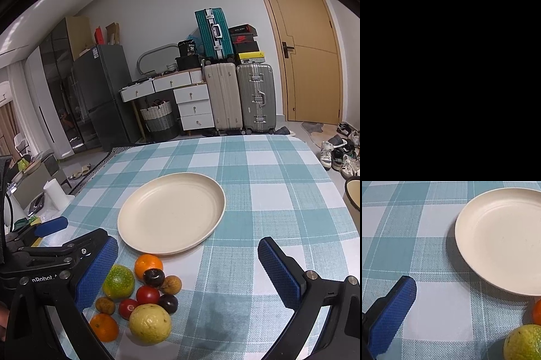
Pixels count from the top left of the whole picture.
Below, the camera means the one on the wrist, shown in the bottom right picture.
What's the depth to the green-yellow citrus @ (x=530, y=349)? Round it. 14cm
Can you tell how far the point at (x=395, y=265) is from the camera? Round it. 27cm
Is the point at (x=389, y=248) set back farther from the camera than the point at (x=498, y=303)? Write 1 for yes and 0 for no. 1
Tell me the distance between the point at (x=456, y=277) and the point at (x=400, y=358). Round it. 13cm
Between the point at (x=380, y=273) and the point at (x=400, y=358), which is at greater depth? the point at (x=380, y=273)
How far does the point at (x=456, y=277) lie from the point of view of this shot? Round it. 25cm
